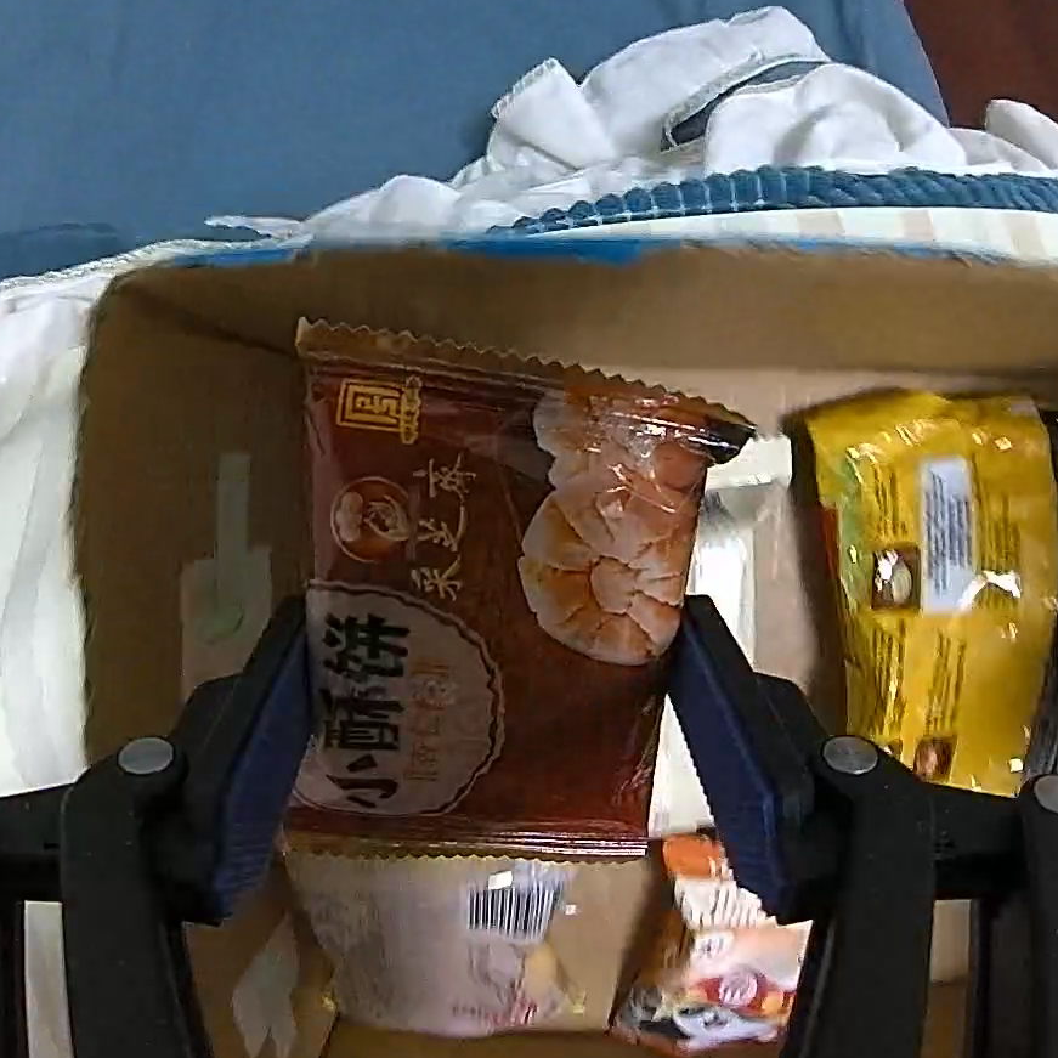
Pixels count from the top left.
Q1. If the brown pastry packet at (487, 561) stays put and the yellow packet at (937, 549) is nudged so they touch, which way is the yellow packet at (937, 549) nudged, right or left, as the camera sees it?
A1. left

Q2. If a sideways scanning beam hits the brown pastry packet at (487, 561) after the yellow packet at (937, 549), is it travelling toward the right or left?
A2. left

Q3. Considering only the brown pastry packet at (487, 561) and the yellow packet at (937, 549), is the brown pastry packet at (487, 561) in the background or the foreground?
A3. the foreground

